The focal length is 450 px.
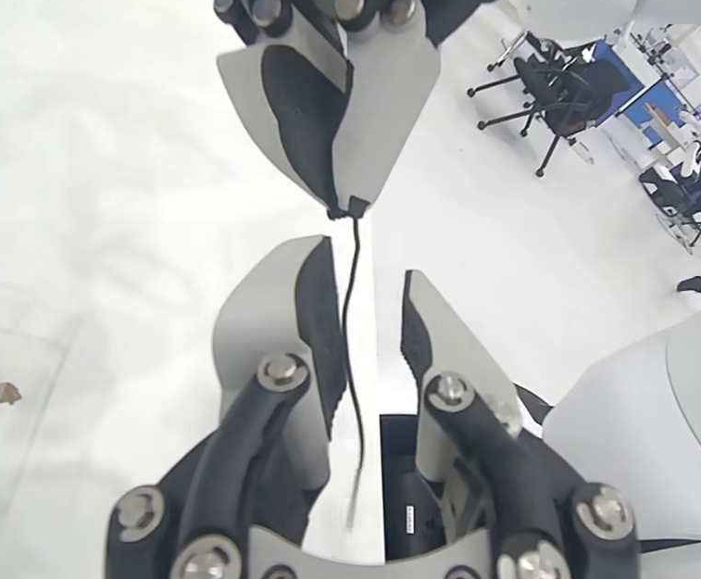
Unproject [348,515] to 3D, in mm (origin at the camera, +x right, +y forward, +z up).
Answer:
(-1, 298, -151)

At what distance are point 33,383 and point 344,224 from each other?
0.301 meters

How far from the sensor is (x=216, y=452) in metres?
0.076

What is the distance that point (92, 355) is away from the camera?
0.863ft

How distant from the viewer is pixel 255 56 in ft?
0.335

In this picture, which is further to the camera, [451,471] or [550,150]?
[550,150]

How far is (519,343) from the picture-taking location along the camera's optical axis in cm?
183.9

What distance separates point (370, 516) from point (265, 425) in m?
0.264

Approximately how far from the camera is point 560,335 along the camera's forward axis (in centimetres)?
204.1

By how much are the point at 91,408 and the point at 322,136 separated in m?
0.218

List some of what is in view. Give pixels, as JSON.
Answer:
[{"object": "zip tie", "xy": [344, 324]}]

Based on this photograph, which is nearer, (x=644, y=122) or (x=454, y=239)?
(x=454, y=239)

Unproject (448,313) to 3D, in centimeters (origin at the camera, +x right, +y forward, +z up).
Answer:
(2.4, 10.9, -0.6)

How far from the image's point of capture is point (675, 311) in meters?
3.032

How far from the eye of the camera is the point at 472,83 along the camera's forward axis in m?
3.165

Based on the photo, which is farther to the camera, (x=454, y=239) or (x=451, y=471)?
(x=454, y=239)

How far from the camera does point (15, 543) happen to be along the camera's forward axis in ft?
0.658

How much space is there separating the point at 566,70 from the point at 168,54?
292.5 centimetres
